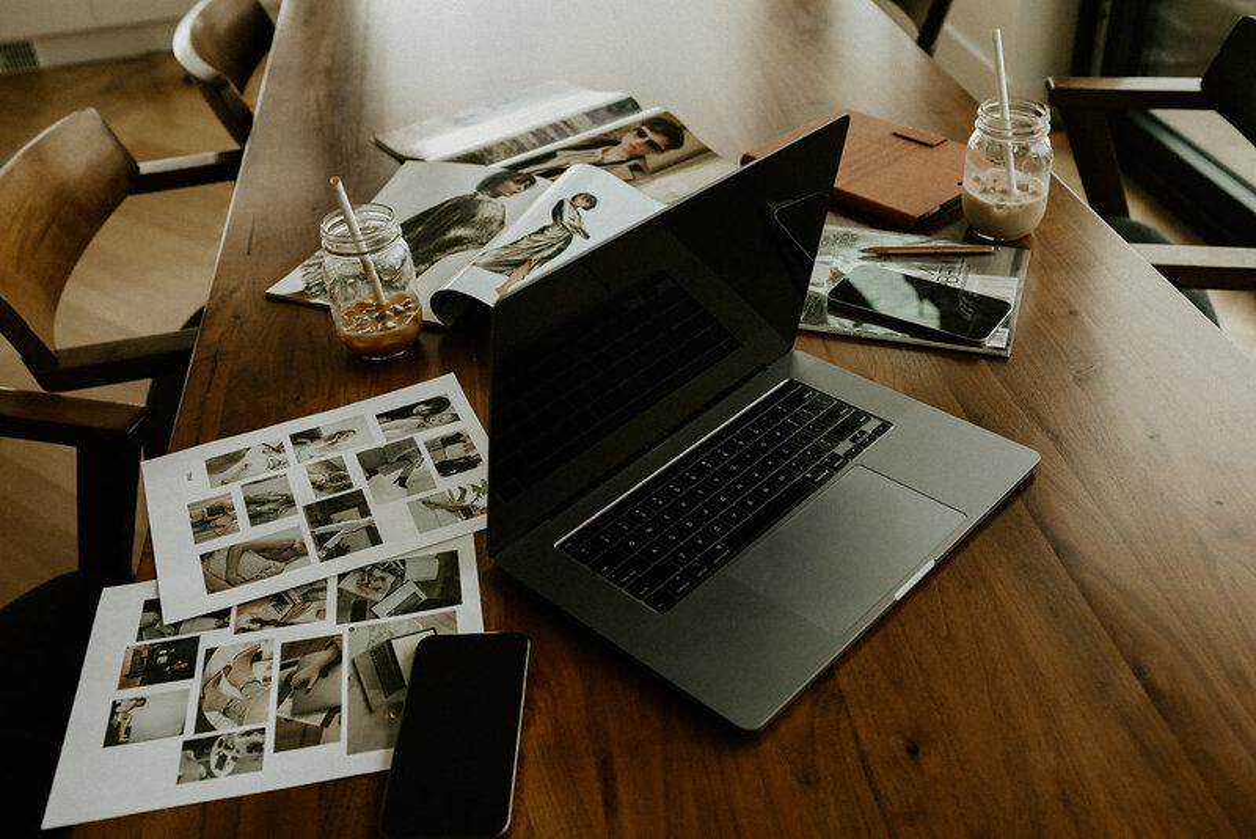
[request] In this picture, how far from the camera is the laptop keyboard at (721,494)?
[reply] Approximately 37.3 in.
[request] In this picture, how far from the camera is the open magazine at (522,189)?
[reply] Approximately 49.2 in.
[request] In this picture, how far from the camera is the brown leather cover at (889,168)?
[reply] Approximately 50.0 in.
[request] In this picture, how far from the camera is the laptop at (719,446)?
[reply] Approximately 38.4 in.
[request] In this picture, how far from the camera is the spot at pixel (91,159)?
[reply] Approximately 53.3 in.
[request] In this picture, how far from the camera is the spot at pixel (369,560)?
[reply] Approximately 36.8 in.
